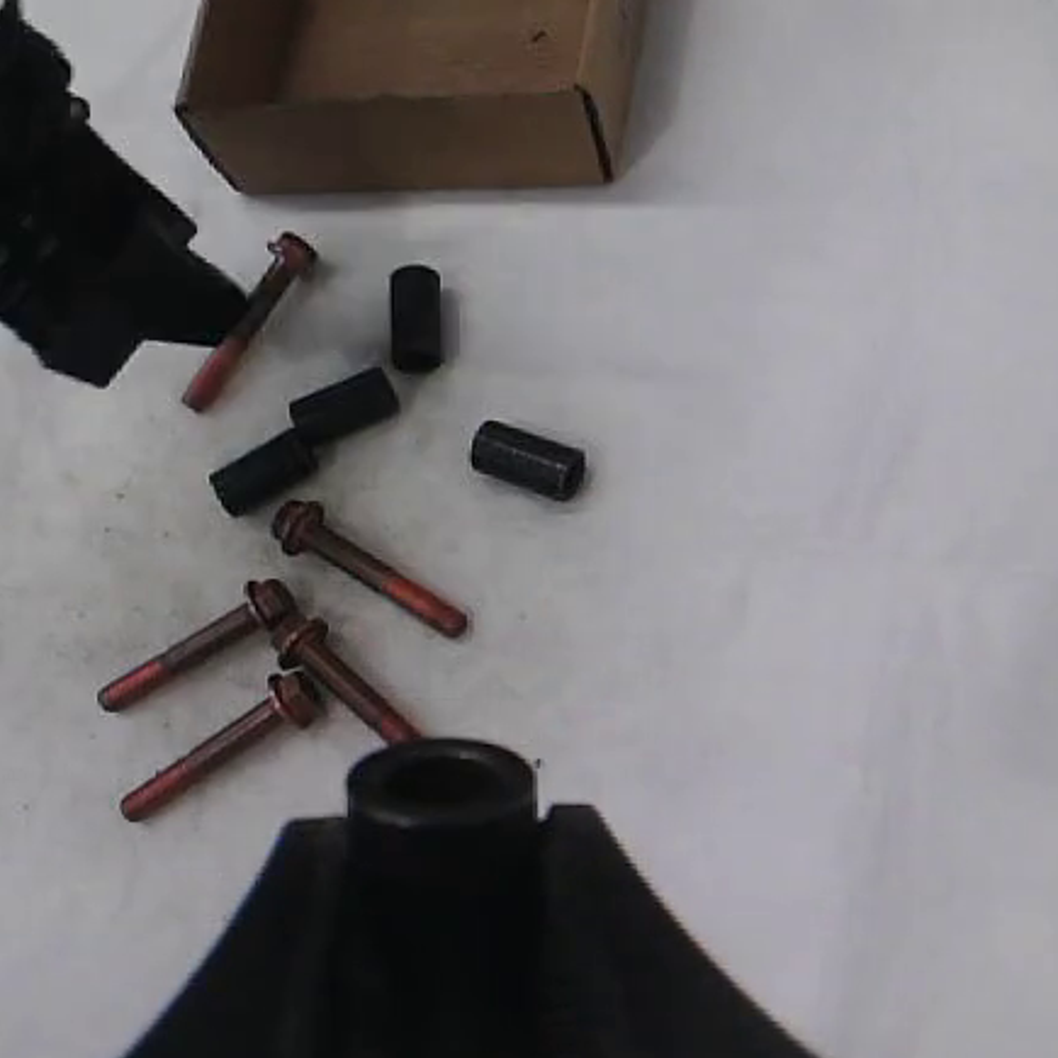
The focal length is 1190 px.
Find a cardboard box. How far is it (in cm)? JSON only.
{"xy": [397, 137], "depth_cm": 40.8}
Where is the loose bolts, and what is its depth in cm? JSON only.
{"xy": [373, 567], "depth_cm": 38.2}
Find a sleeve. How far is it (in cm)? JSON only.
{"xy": [443, 976], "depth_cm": 10.2}
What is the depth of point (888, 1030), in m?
0.301
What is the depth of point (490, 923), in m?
0.101
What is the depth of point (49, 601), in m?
0.423
